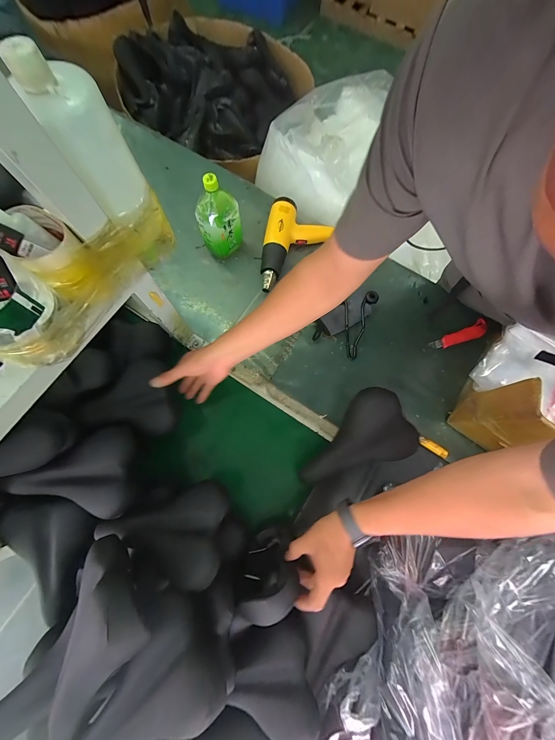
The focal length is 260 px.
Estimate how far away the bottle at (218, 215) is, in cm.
66.9
